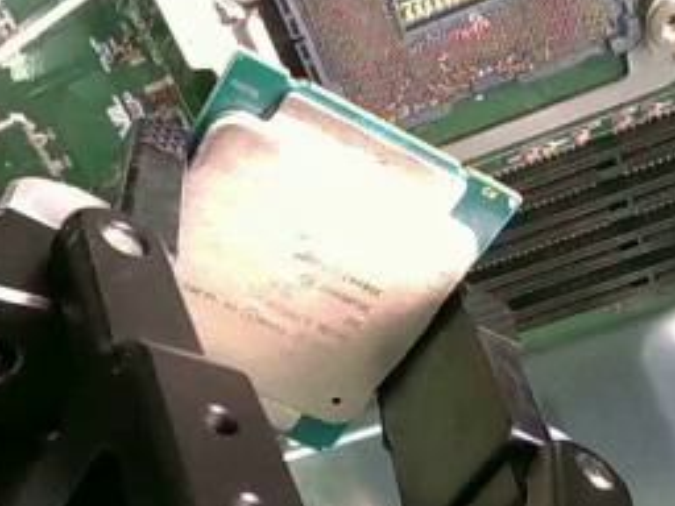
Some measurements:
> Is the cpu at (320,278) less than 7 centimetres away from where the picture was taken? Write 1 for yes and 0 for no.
0
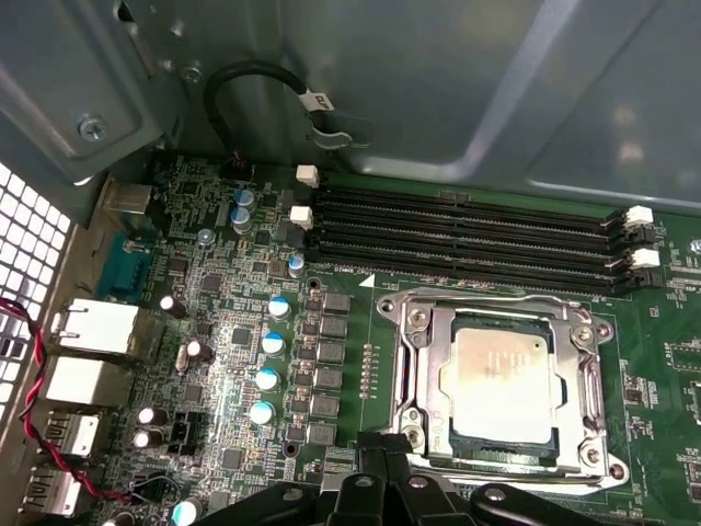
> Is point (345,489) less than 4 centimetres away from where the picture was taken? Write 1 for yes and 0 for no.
0
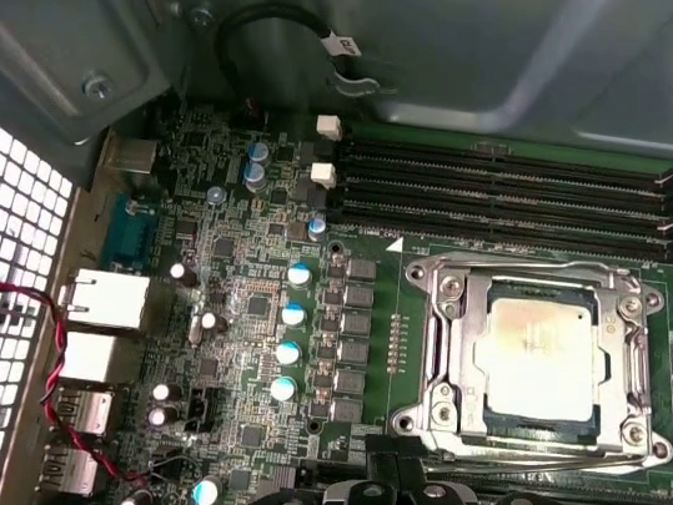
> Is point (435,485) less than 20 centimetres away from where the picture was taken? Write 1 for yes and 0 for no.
1
